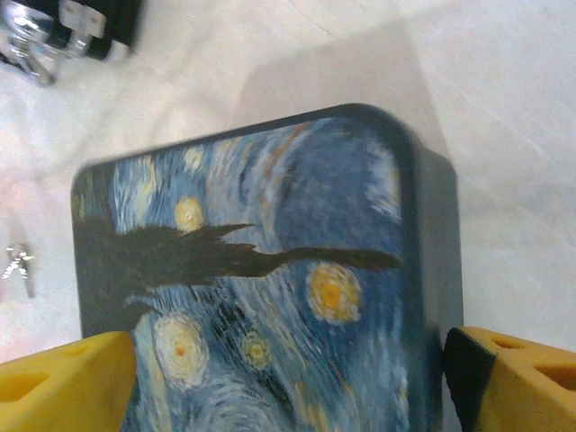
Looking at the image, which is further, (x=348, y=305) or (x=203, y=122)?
(x=203, y=122)

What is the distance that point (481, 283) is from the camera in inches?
5.04

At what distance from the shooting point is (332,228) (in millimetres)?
83

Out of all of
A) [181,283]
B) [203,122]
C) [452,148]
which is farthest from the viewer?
[203,122]

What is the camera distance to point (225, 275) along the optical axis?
9.7cm

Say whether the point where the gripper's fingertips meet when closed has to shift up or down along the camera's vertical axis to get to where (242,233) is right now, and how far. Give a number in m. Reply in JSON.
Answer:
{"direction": "up", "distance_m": 0.031}

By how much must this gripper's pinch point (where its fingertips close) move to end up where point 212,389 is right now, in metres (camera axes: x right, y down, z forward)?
(-0.022, 0.014, 0.008)

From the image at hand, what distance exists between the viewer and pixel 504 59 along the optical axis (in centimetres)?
12.1

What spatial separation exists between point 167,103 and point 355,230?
175mm

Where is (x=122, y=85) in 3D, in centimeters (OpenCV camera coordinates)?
(-10.9, -9.0, 23.8)

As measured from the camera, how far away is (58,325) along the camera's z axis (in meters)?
0.309

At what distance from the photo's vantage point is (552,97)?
114 millimetres

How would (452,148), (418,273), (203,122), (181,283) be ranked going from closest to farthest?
(418,273)
(181,283)
(452,148)
(203,122)

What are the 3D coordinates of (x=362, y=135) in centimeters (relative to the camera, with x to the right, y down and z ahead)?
(1.8, -1.8, 7.9)

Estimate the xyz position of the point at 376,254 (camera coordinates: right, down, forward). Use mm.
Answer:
(21, 8, 78)

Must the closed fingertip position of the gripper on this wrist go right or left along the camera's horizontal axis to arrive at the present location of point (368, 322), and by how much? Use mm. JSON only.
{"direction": "right", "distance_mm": 17}

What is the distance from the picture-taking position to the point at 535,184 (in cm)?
11.8

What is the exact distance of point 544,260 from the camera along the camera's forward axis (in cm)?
11.7

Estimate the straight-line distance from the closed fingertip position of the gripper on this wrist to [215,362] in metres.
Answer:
0.023

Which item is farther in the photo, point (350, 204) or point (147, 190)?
point (147, 190)

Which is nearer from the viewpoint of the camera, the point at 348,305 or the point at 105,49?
the point at 348,305

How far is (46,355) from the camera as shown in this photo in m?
0.077

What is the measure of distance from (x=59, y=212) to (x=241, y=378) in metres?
0.272

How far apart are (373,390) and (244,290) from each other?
0.040 meters

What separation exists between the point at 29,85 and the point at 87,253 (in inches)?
10.81

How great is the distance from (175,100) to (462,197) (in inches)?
6.51
